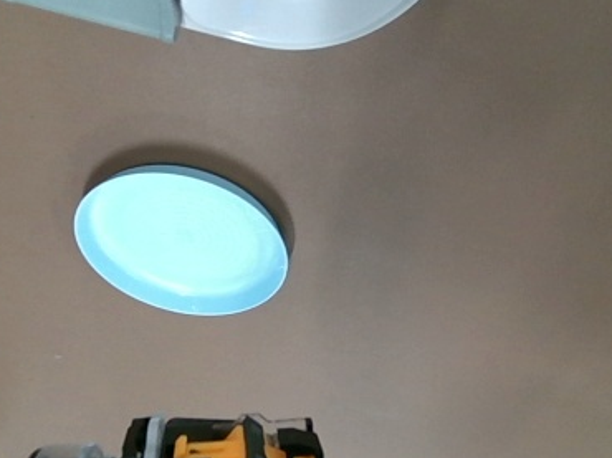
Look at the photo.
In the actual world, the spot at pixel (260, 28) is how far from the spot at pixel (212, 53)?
7.7 inches.

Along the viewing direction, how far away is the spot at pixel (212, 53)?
16.6 inches.

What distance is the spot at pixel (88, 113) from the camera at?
18.4 inches.

